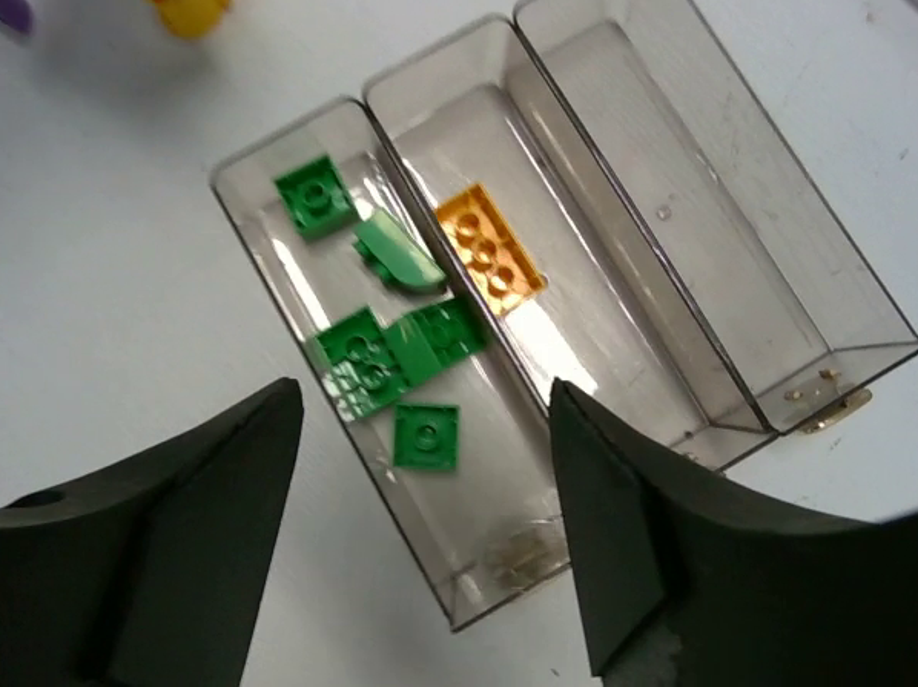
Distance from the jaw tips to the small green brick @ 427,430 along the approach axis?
About 6.6 centimeters.
